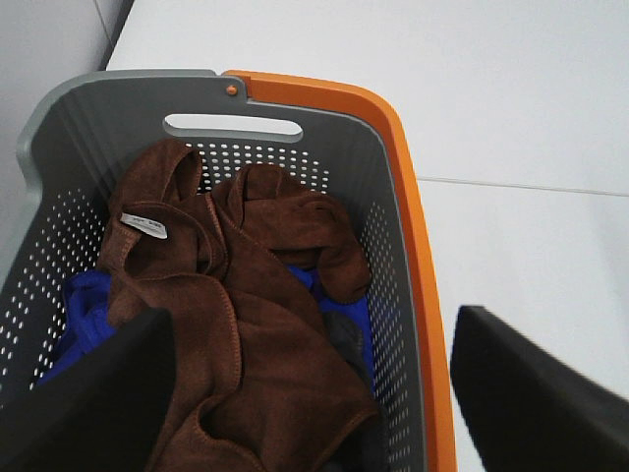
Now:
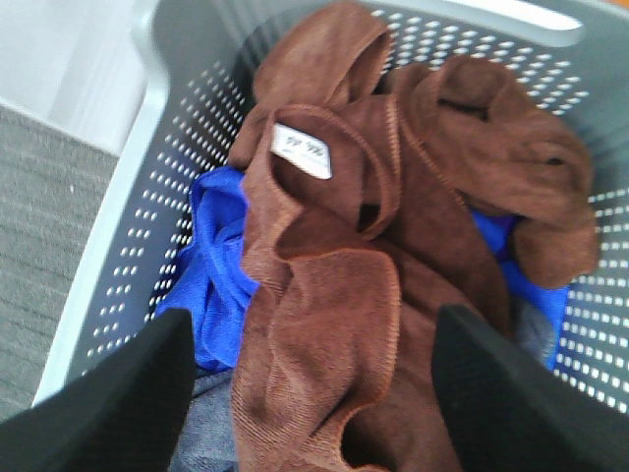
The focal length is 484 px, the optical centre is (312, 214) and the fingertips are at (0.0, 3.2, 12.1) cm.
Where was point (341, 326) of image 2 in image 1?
[190, 339]
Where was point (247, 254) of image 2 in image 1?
[111, 307]
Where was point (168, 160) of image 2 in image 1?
[43, 251]
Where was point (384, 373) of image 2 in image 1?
[233, 371]
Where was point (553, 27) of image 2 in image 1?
[291, 132]
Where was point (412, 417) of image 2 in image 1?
[262, 408]
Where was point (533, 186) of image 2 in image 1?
[306, 223]
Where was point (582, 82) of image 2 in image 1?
[320, 163]
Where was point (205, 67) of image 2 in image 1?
[70, 188]
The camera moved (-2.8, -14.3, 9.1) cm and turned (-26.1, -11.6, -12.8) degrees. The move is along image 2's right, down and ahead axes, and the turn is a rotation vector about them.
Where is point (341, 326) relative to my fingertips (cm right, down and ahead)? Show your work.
Same point in image 1: (190, 339)
Lens distortion: small
With the camera's turn undone = (190, 339) rotated by (26.1, 11.6, 12.8) degrees = (292, 97)
Shift in y = 97 - 326 = -229 px
Pixels from centre = 97 - 214 = -117 px
Depth = (focal length * move down - pixels from centre * move ahead) / shift = (484 * (-14.3) - (-117) * 9.1) / (-229) = (-6921.2 - (-1064.7)) / (-229) = -5856.5 / (-229) = 25.6 cm
Right of the camera = (x - centre x) * depth / focal length = (341 - 312) * 25.6 / 484 = 1.5 cm
Down from the camera = (y - centre y) * depth / focal length = (326 - 214) * 25.6 / 484 = 5.9 cm
Offset = (right, down, depth) - fingertips = (1.5, 5.9, 25.6) - (0.0, 3.2, 12.1) = (1.5, 2.7, 13.5) cm
Between the fingers? no
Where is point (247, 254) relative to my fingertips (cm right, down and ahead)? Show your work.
Same point in image 1: (111, 307)
Lens distortion: small
With the camera's turn undone = (111, 307) rotated by (26.1, 11.6, 12.8) degrees = (224, 49)
Shift in y = 49 - 254 = -205 px
Pixels from centre = 49 - 214 = -165 px
Depth = (focal length * move down - pixels from centre * move ahead) / shift = (484 * (-14.3) - (-165) * 9.1) / (-205) = (-6921.2 - (-1501.5)) / (-205) = -5419.7 / (-205) = 26.4 cm
Right of the camera = (x - centre x) * depth / focal length = (247 - 312) * 26.4 / 484 = -3.5 cm
Down from the camera = (y - centre y) * depth / focal length = (254 - 214) * 26.4 / 484 = 2.2 cm
Offset = (right, down, depth) - fingertips = (-3.5, 2.2, 26.4) - (0.0, 3.2, 12.1) = (-3.5, -1.0, 14.3) cm
Between the fingers? no
